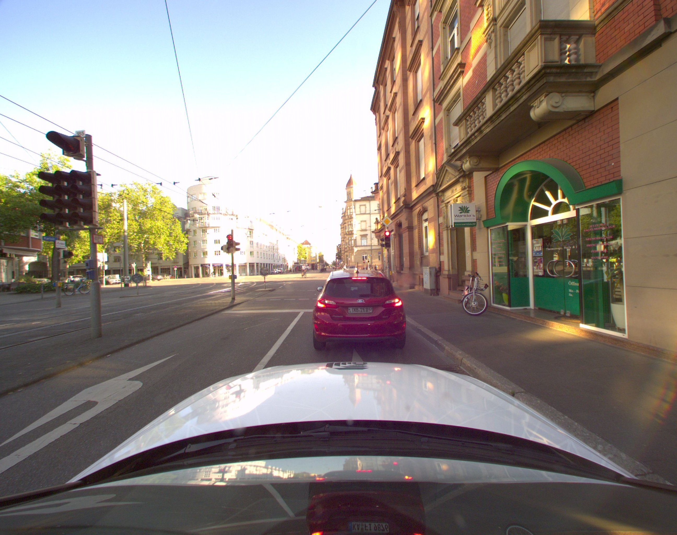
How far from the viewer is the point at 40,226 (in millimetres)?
21854

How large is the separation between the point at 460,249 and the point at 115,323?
460 inches

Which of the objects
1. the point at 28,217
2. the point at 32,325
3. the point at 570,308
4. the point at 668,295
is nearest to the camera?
the point at 668,295

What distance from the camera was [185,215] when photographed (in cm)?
6446

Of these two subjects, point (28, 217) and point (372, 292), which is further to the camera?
point (28, 217)

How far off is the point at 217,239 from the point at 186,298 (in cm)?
5526

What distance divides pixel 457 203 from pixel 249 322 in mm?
8093

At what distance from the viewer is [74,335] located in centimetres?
579

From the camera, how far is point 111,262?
2737 inches

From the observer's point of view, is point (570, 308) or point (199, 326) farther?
point (199, 326)

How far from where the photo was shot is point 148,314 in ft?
27.8

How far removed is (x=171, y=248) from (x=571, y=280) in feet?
222

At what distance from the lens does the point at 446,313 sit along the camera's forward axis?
7.22 metres

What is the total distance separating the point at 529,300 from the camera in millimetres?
6642

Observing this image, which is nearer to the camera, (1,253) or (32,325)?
(32,325)

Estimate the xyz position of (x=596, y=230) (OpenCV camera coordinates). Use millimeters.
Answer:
(4516, -625, 4514)

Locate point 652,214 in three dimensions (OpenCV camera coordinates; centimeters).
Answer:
(434, -71, 355)

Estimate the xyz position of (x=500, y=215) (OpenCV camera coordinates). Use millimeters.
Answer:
(4098, -1303, 6623)

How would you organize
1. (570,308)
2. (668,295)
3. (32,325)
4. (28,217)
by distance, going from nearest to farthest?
(668,295) < (570,308) < (32,325) < (28,217)

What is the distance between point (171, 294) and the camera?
16303mm

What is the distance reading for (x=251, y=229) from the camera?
68.3 meters

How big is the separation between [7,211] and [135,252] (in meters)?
48.2

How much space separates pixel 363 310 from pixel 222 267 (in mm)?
69398
